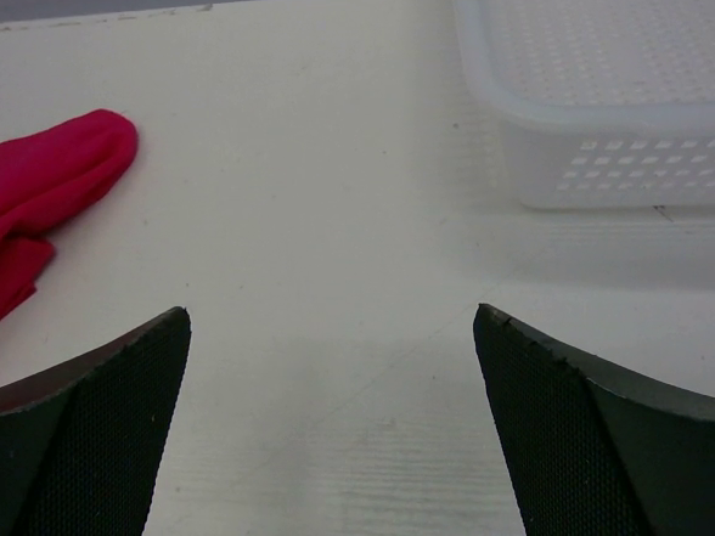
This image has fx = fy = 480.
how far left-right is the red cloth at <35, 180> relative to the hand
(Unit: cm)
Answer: left: 19.6
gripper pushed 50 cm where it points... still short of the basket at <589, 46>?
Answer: No
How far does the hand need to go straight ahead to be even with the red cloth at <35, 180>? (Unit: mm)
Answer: 153
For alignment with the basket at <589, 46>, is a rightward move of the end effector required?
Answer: Yes
